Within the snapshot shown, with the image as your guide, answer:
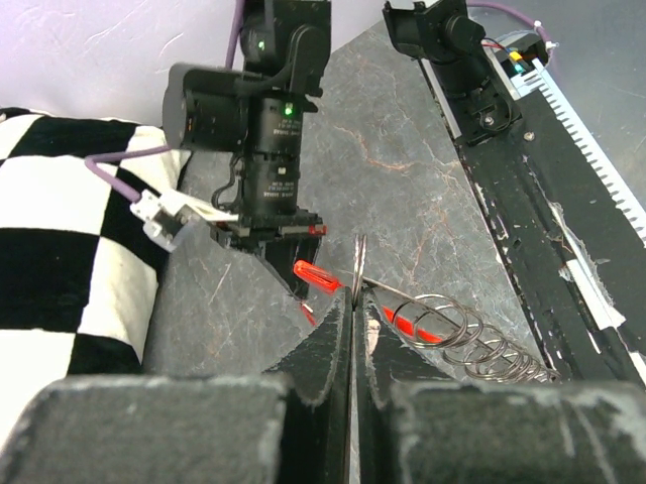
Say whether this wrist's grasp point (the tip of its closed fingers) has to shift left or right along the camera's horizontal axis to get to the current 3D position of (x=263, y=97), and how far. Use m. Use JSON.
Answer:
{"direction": "left", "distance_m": 0.061}

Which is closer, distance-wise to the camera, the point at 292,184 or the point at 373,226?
the point at 292,184

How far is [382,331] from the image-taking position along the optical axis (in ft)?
0.336

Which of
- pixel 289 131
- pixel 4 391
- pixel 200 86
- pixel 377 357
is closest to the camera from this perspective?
pixel 377 357

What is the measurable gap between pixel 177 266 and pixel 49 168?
9.31 inches

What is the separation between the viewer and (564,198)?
1.360 ft

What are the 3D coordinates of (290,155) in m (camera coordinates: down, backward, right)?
(-0.079, -0.406, -0.029)

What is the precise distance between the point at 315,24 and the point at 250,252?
0.208 metres

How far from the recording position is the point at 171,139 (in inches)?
14.52

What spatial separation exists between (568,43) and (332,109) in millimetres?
348

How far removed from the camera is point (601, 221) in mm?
384

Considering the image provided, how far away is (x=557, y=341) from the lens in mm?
364

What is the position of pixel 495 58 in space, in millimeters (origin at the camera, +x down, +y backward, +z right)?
(-235, -541, 221)

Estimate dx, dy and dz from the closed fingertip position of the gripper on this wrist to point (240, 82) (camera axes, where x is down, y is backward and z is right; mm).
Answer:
(-151, -218, -78)

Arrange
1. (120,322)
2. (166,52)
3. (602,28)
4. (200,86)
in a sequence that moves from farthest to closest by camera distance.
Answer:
(166,52)
(120,322)
(602,28)
(200,86)

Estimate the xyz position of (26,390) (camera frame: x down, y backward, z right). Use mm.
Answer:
(172, -529, -340)

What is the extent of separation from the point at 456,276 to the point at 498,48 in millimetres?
319

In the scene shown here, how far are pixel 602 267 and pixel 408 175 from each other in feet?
0.833

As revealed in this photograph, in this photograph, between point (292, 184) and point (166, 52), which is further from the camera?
point (166, 52)

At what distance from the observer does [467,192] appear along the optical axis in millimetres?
486

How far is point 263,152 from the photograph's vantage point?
39.7cm

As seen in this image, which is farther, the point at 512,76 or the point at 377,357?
the point at 512,76

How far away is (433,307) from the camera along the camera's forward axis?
0.447 m

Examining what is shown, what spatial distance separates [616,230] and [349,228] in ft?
0.988

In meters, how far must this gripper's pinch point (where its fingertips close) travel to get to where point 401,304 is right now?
0.327

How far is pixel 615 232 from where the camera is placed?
0.372 meters

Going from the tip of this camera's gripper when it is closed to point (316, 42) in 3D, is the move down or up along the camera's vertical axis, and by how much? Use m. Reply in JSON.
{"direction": "up", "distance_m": 0.184}
